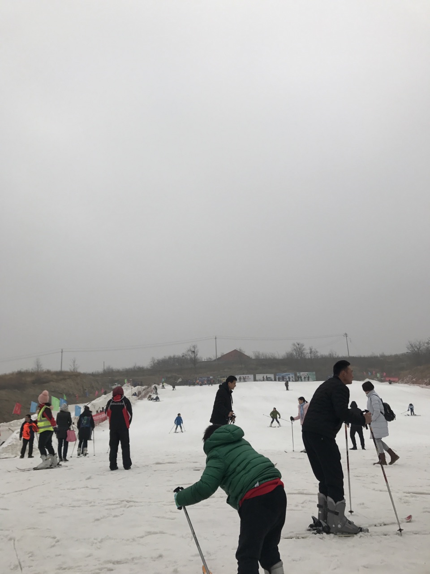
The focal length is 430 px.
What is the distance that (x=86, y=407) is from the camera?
48.6ft

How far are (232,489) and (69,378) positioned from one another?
6677 cm

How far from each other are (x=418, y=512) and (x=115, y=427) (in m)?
6.33

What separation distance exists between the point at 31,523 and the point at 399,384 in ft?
171

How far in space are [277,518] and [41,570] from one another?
2.42 meters

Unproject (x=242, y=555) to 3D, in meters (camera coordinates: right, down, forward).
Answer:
(0.19, 1.88, 2.99)

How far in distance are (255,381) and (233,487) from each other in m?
51.3

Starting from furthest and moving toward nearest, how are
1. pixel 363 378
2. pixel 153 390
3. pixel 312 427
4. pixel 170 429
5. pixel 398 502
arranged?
pixel 363 378 → pixel 153 390 → pixel 170 429 → pixel 398 502 → pixel 312 427

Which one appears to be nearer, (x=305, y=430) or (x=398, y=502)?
(x=305, y=430)

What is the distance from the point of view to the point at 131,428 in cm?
2491

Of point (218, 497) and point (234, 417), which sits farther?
point (234, 417)

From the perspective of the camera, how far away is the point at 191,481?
754 centimetres

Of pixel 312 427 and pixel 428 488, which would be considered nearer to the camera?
pixel 312 427

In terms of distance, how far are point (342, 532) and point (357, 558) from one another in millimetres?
683

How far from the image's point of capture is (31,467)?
35.9 feet

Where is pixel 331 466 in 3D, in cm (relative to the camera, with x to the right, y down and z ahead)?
(129, 197, 471)

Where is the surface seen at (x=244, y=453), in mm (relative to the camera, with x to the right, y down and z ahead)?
(225, 1273, 3279)

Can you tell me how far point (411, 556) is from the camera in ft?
12.5

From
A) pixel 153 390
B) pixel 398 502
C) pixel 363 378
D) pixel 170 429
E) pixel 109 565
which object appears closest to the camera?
pixel 109 565

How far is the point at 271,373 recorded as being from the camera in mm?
77750

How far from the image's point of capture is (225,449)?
3.30 metres

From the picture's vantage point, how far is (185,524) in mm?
5074

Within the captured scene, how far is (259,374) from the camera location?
74.1m
